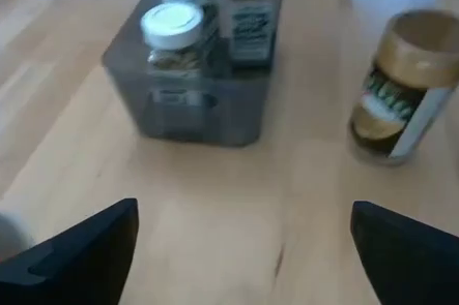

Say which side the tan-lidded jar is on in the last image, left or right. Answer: right
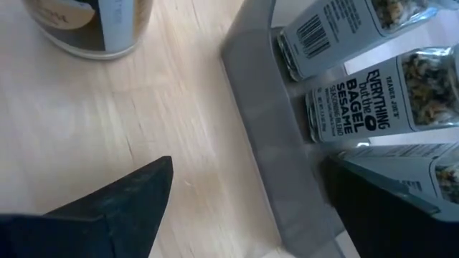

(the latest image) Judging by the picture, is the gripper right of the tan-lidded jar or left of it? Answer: right
